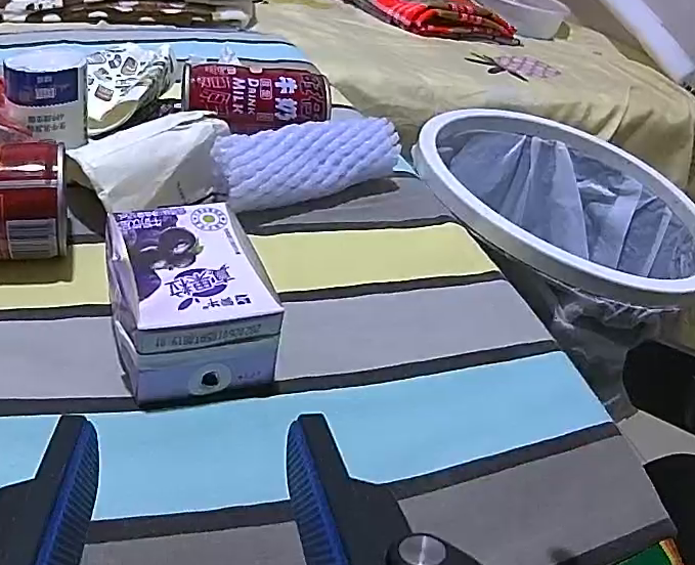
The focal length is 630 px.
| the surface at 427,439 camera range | 8.7 in |
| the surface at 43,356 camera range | 8.3 in |
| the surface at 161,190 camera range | 11.3 in |
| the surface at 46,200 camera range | 8.9 in |
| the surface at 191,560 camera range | 6.4 in |
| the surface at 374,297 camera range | 11.2 in |
